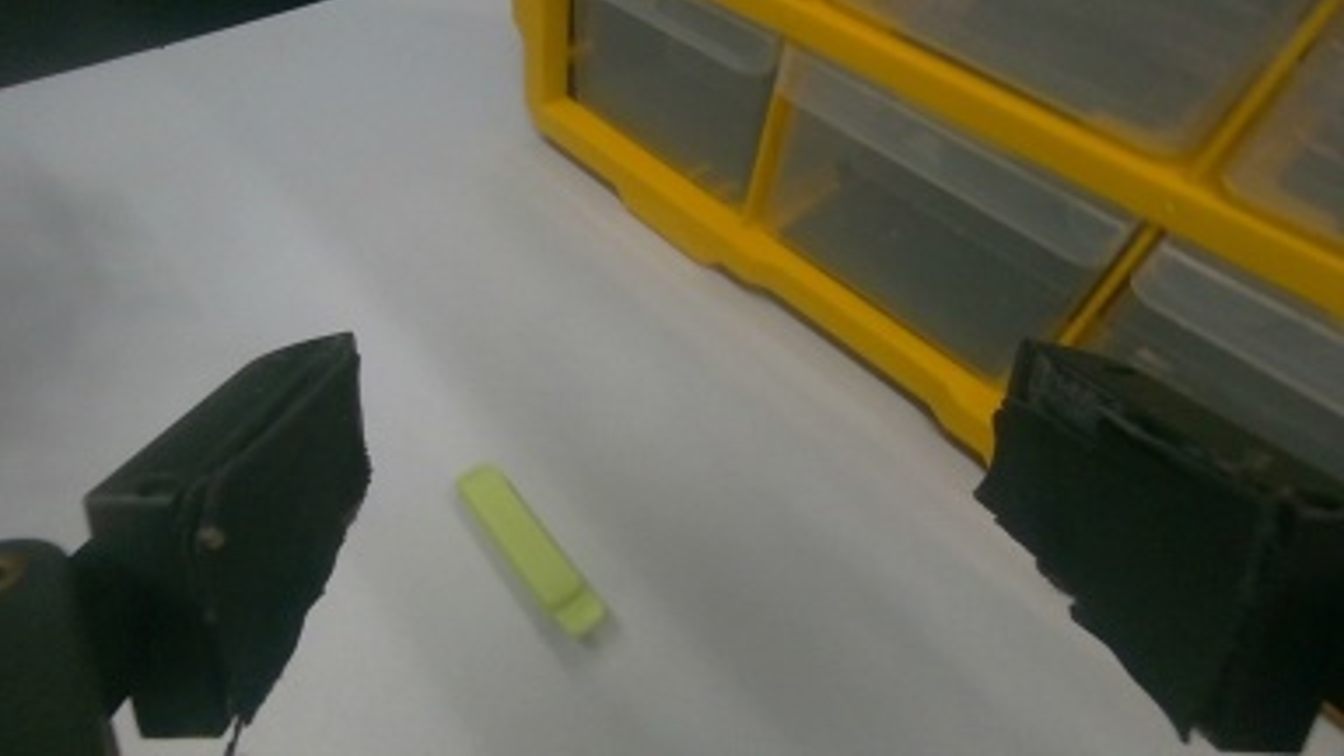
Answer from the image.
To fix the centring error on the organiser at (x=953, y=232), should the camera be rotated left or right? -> right
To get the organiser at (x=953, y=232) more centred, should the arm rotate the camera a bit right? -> yes
